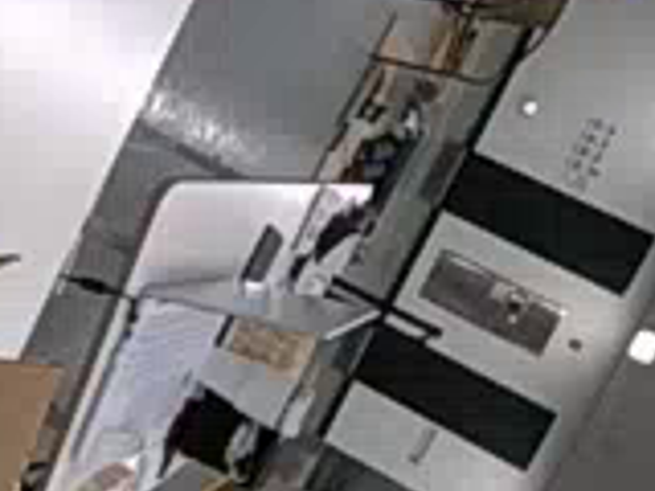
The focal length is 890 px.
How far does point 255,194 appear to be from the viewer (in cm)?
131.2

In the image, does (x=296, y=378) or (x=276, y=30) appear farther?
(x=276, y=30)

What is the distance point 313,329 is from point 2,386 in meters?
0.861

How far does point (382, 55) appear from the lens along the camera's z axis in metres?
4.855

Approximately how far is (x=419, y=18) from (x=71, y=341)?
10.623ft

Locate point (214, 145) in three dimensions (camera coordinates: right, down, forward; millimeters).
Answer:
(-422, -368, 3276)

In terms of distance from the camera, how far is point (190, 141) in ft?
10.033

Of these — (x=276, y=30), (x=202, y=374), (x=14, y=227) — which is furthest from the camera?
(x=276, y=30)

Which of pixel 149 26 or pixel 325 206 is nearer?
pixel 149 26

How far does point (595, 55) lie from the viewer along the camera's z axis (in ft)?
34.238

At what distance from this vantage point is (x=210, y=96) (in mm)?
3092

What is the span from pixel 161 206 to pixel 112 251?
1833mm

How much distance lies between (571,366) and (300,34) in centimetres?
777.1

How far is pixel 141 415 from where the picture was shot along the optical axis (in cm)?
125.1

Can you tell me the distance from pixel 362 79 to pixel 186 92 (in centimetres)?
198.0

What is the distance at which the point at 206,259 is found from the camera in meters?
1.242

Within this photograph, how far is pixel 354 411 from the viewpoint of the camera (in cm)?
1106.2

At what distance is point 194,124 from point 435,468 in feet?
27.920

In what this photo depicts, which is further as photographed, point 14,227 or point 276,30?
point 276,30

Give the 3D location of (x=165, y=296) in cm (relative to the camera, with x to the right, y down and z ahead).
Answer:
(-19.8, 6.3, 106.4)

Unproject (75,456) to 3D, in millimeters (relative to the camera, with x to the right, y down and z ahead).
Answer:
(-323, 270, 1097)

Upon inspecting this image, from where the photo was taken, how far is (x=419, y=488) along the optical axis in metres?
10.787

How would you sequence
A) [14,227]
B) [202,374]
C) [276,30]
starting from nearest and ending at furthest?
[14,227], [202,374], [276,30]
